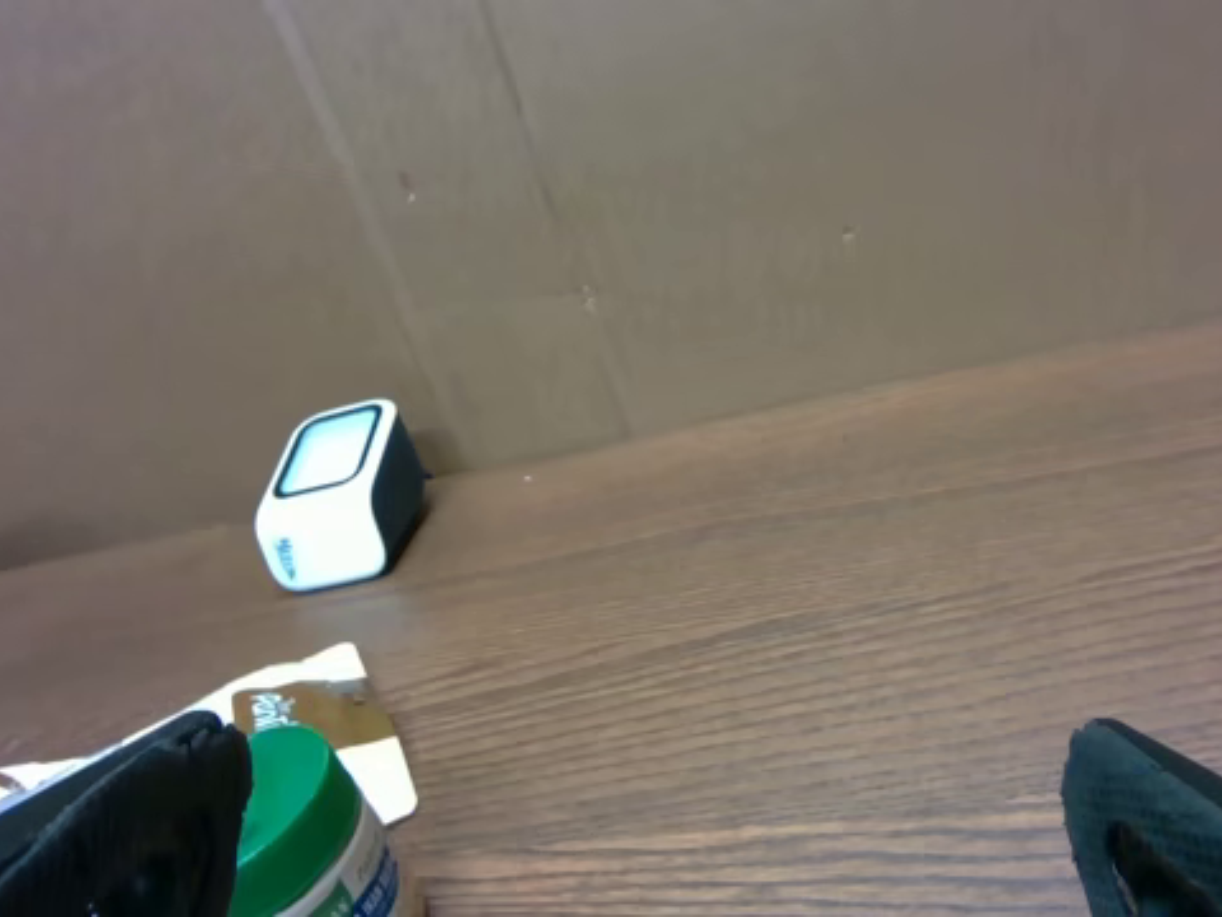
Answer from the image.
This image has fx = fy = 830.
Width across the white barcode scanner, please.
=> 12.2 cm.
From this vantage point, how far off is the green-lidded jar?
=> 25.4 cm.
